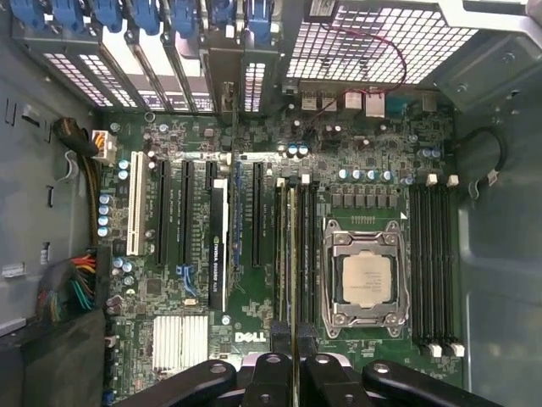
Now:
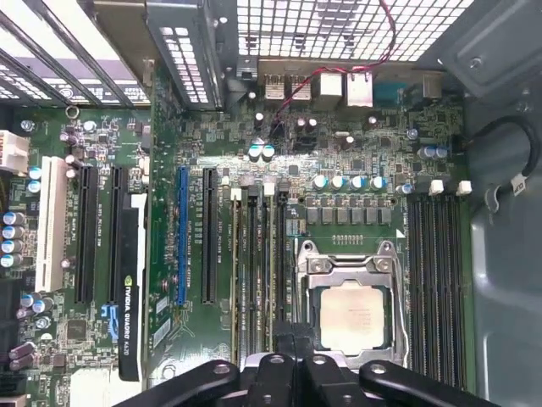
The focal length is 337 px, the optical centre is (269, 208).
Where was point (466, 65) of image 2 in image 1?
[454, 89]
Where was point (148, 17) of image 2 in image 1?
[243, 57]
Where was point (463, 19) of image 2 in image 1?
[452, 58]
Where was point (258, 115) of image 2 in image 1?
[296, 122]
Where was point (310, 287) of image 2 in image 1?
[334, 255]
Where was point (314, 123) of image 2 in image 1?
[339, 129]
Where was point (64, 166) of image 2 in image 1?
[147, 159]
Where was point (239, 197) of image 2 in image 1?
[282, 185]
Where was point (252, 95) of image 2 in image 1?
[291, 106]
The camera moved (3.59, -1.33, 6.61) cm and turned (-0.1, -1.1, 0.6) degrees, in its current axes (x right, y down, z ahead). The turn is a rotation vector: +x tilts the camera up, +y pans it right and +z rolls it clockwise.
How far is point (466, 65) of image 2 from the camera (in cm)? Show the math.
Same point in image 1: (454, 89)
Lens distortion: small
Corrected for the turn = (454, 89) rotated by (0.1, 1.1, -0.6) degrees = (461, 85)
Shift in y = 85 - 65 = 20 px
Pixels from centre = 85 - 208 = -123 px
Depth = (focal length * move down - pixels from centre * move ahead) / shift = (337 * (-1.33) - (-123) * 6.61) / 20 = (-448.21 - (-813.03)) / 20 = 364.82 / 20 = 18.2 cm
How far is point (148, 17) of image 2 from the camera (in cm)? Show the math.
Same point in image 1: (243, 57)
Lens distortion: small
Corrected for the turn = (243, 57) rotated by (0.1, 1.1, -0.6) degrees = (248, 57)
Shift in x = 248 - 148 = 100 px
Pixels from centre = 248 - 269 = -21 px
Depth = (focal length * move right - pixels from centre * move ahead) / shift = (337 * 3.59 - (-21) * 6.61) / 100 = (1209.83 - (-138.81)) / 100 = 1348.64 / 100 = 13.5 cm
